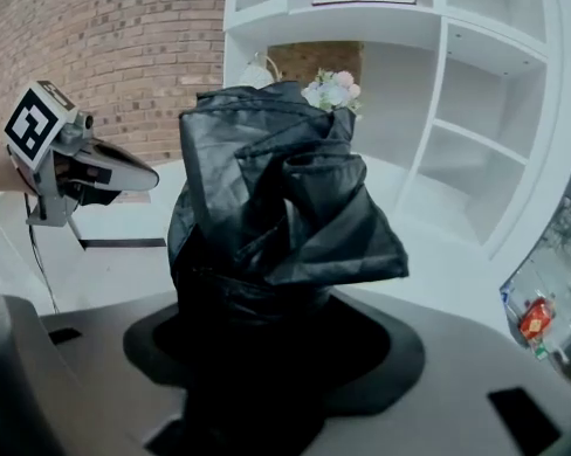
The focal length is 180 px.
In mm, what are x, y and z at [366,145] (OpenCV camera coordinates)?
(492, -476, 930)

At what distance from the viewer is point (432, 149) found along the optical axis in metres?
0.625

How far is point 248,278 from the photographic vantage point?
0.235 ft

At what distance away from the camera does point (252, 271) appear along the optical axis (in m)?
0.071

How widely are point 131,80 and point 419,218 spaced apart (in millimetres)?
1344

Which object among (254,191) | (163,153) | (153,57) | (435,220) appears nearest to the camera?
(254,191)

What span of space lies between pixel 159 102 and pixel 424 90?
1293 mm

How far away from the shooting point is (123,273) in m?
0.901

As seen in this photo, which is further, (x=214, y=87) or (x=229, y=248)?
(x=214, y=87)

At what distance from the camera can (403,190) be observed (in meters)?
0.397

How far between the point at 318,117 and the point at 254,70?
0.589 metres

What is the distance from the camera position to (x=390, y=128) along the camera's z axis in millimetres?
756

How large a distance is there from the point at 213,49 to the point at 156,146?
2.014 feet

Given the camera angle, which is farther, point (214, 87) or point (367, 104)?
point (367, 104)

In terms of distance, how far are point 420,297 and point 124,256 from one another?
1.539 m

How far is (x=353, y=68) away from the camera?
2.583 ft

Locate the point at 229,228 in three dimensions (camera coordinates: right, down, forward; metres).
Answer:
(-0.023, 0.001, 0.070)

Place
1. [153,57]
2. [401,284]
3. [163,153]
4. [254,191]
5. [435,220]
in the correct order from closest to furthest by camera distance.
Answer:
[254,191], [401,284], [435,220], [153,57], [163,153]

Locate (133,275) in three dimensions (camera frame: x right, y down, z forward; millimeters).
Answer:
(-964, 340, 917)

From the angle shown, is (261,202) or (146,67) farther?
(146,67)

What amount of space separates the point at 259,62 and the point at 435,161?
0.854 m

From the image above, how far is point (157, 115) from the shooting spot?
67.8cm

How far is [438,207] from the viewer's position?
18.58 inches
